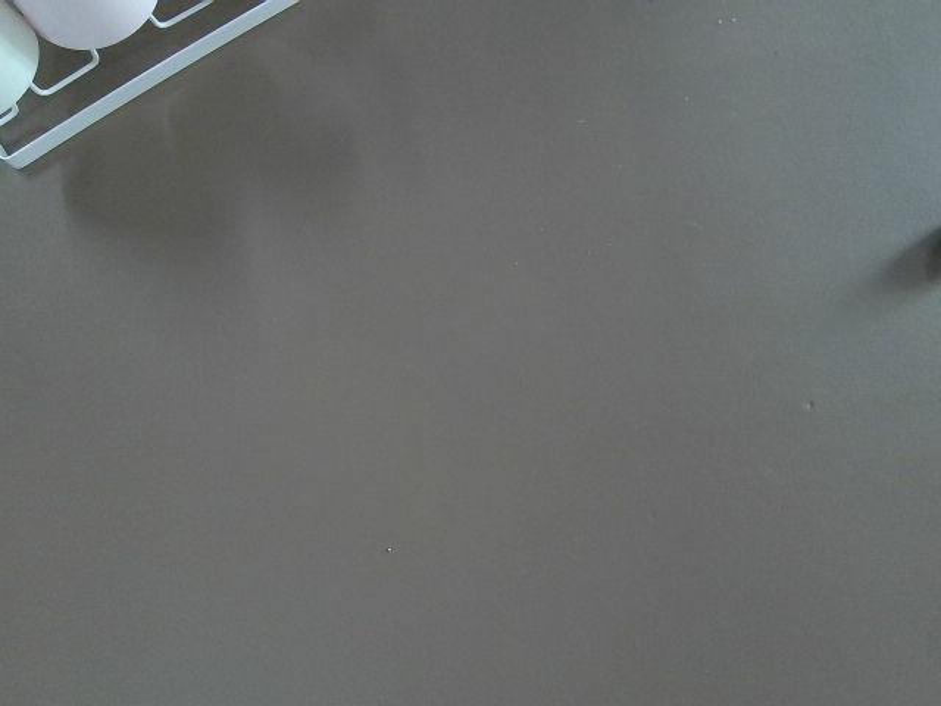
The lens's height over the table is 42.8 cm.
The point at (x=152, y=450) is 0.0 cm above the table.
